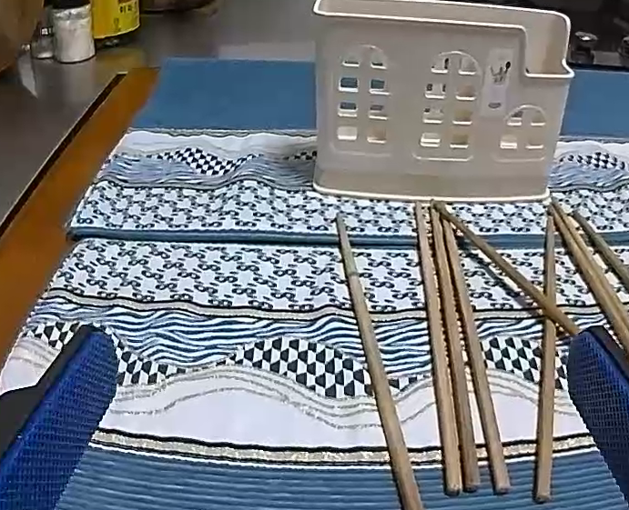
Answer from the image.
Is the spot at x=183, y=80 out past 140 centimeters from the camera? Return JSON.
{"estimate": false}

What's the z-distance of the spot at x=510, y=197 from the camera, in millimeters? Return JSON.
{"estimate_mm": 427}

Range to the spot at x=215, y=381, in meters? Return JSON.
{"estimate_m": 0.295}

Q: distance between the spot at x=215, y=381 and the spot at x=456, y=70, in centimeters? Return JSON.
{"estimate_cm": 25.5}

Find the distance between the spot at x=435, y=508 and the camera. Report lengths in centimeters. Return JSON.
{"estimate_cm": 23.6}

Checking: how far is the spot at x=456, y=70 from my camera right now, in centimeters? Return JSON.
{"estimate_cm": 36.2}

